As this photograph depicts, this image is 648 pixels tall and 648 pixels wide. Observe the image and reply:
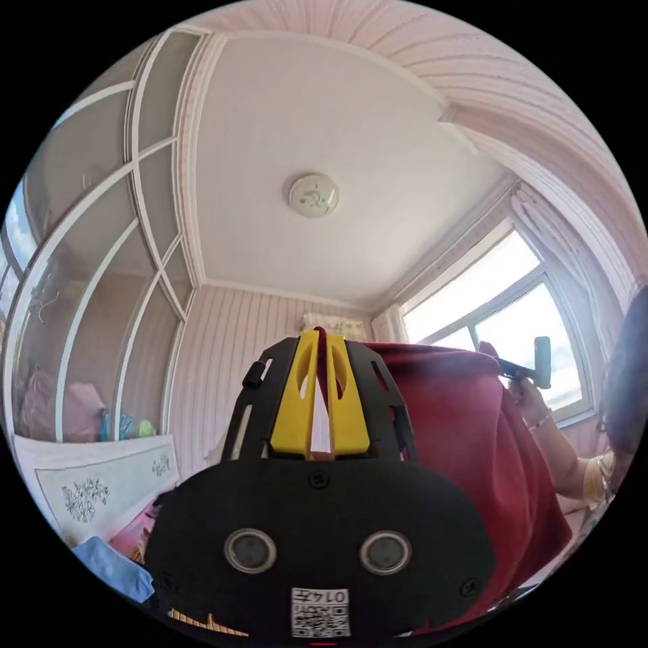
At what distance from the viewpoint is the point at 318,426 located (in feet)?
8.997

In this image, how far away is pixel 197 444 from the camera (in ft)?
6.836

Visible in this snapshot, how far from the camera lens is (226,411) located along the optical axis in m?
2.438
